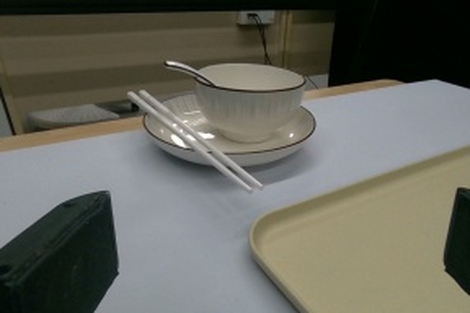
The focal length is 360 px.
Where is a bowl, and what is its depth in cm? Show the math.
Pixel: (248, 105)
Opposite edges: (198, 102), (301, 102)
Size in the image = 301 - 198 = 103 px
Actual size ≈ 10.0 cm
Depth = focal length * actual size / size in the image = 360 * 10.0 / 103 = 35.0 cm
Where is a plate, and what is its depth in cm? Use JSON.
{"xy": [248, 154], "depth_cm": 30.6}
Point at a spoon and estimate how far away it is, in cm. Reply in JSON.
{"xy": [177, 66], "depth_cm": 33.4}
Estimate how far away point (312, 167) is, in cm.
34.8
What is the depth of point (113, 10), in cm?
106.3
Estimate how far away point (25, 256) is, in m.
0.06
